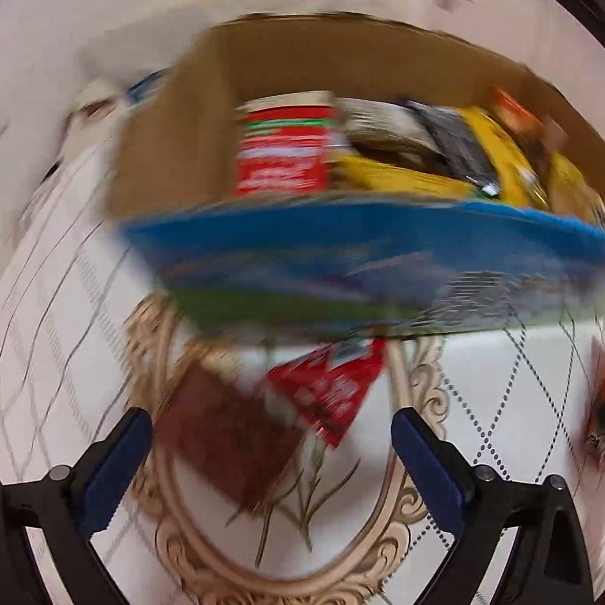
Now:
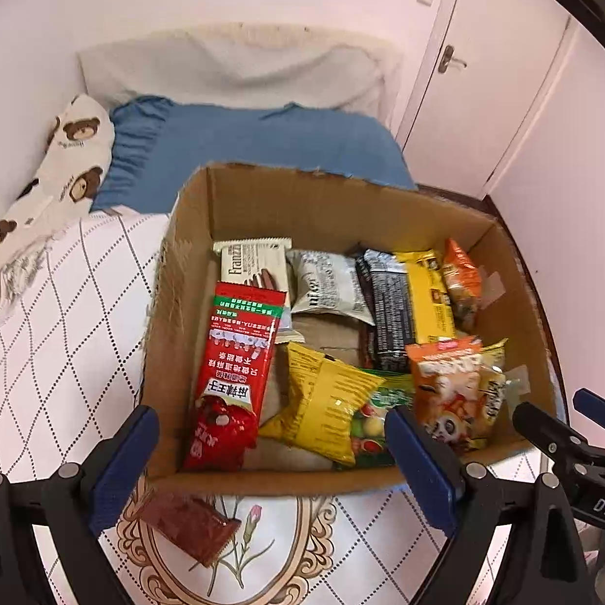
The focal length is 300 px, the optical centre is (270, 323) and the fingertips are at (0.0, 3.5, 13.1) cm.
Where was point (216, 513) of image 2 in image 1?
[268, 420]
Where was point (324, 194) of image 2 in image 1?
[352, 38]
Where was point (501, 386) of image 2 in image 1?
[603, 215]
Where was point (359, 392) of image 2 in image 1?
[449, 192]
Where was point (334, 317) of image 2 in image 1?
[393, 146]
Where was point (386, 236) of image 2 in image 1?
[429, 86]
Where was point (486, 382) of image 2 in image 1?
[587, 202]
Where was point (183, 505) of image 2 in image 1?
[217, 406]
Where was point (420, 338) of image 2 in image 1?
[496, 163]
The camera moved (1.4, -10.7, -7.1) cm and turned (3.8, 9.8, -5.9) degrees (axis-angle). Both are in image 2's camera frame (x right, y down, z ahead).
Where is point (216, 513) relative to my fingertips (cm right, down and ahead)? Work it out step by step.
Same point in image 1: (268, 420)
Lens distortion: too large to triangulate
Depth by eye ≈ 22.4 cm
Right of the camera ≈ -4.8 cm
Down from the camera ≈ 16.9 cm
From the fingertips = (right, down, depth) - fingertips = (-4.8, 16.9, 22.4) - (0.0, 3.5, 13.1) = (-4.8, 13.4, 9.3) cm
Between the fingers? no
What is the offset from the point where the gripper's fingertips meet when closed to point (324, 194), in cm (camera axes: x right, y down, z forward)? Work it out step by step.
Same point in image 1: (352, 38)
Lens distortion: too large to triangulate
Depth by eye ≈ 26.3 cm
Right of the camera ≈ 5.1 cm
Down from the camera ≈ -12.2 cm
From the fingertips = (right, down, depth) - fingertips = (5.1, -12.2, 26.3) - (0.0, 3.5, 13.1) = (5.1, -15.7, 13.2) cm
Between the fingers? no
